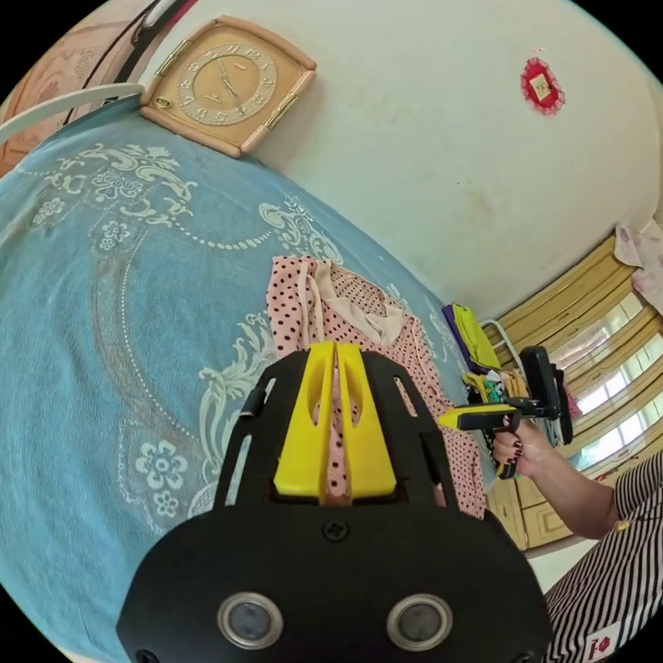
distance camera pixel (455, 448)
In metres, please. 0.416 m.
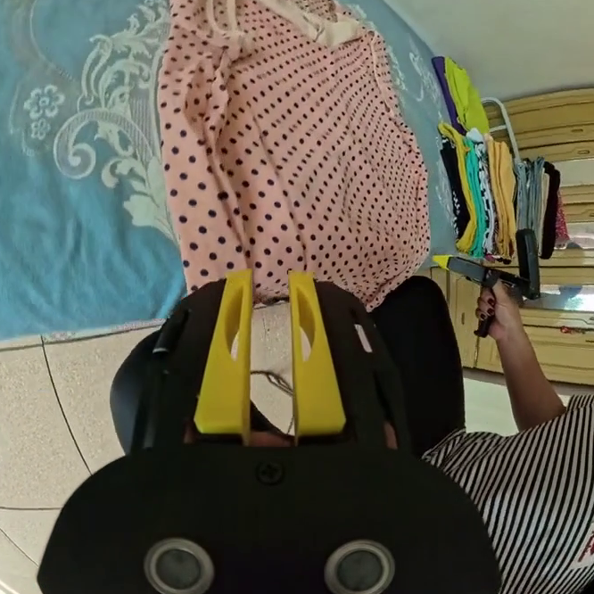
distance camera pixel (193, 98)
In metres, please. 0.155 m.
